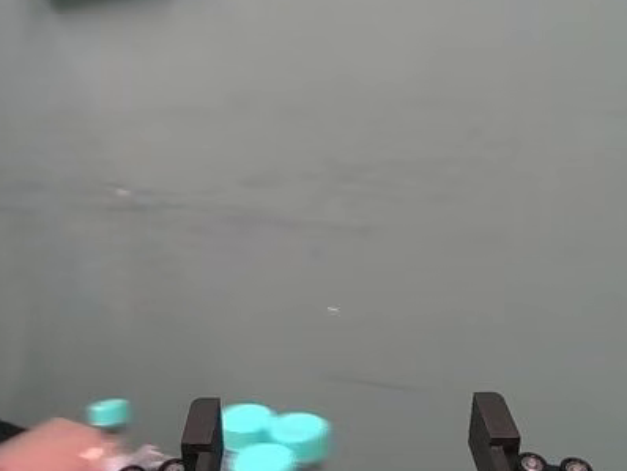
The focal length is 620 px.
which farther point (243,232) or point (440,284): point (243,232)
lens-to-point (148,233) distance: 858 mm
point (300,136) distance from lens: 718 mm
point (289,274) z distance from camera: 767 mm
